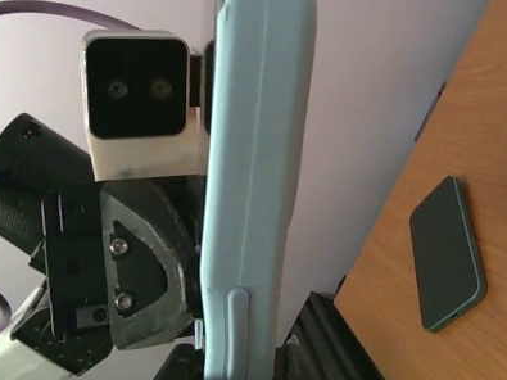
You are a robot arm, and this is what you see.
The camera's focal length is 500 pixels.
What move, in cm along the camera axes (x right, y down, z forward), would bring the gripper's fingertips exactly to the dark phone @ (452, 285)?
18.2, 4.4, 31.7
